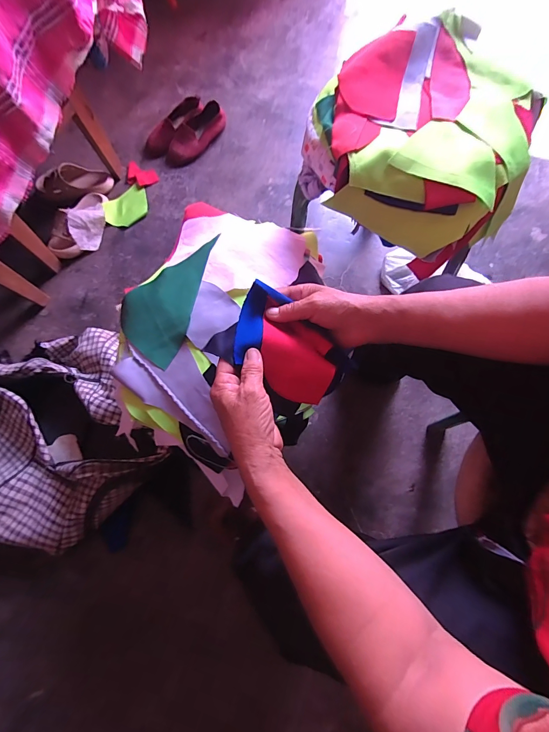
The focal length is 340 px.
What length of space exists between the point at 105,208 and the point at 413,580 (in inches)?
43.39

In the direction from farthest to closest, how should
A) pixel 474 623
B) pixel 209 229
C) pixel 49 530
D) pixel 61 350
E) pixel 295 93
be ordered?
pixel 295 93, pixel 61 350, pixel 49 530, pixel 209 229, pixel 474 623

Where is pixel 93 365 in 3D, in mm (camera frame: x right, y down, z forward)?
(-409, -1, 776)

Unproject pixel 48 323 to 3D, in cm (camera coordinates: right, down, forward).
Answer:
(-57.7, -10.9, 88.0)

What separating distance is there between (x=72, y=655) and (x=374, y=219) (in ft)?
2.98

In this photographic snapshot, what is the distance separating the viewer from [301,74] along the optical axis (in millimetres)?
1129

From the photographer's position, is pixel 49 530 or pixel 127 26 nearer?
pixel 49 530

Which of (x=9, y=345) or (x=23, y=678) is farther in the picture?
(x=9, y=345)

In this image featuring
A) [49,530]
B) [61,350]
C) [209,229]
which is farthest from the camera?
[61,350]

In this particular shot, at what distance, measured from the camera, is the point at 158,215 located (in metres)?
0.98

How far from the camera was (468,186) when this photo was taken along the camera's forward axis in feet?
1.39

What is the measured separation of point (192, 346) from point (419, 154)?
38.2cm

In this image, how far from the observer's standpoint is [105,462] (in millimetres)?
655

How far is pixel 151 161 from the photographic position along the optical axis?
1.02 metres

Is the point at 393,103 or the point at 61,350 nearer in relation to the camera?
the point at 393,103

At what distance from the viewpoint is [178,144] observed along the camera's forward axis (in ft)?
3.30

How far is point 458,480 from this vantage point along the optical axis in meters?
0.47

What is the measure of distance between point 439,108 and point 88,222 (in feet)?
2.82

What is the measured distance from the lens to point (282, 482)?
1.006 ft

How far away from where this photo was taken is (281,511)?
0.957ft

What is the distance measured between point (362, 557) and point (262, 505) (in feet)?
0.31

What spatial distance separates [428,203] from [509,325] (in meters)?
0.21

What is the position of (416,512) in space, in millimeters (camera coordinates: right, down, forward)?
(292, 302, 707)
